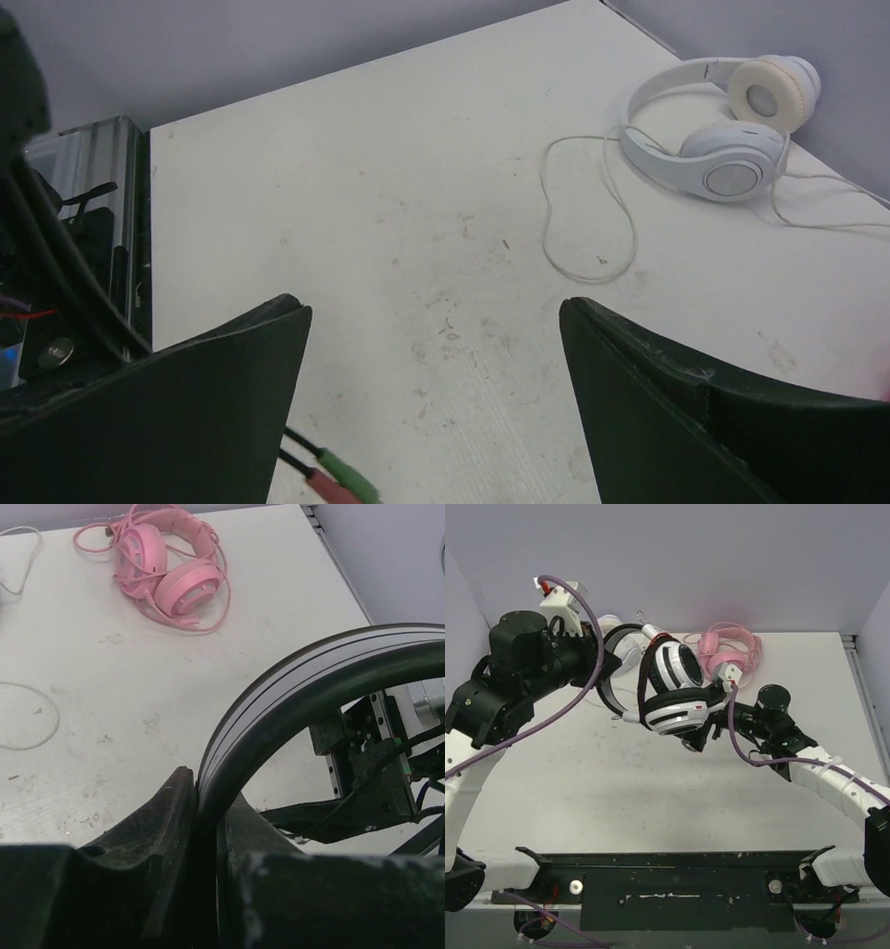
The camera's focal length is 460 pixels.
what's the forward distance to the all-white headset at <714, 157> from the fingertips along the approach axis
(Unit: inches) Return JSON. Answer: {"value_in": 10.0}
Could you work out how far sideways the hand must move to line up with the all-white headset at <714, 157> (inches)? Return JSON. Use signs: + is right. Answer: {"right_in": 10.1}
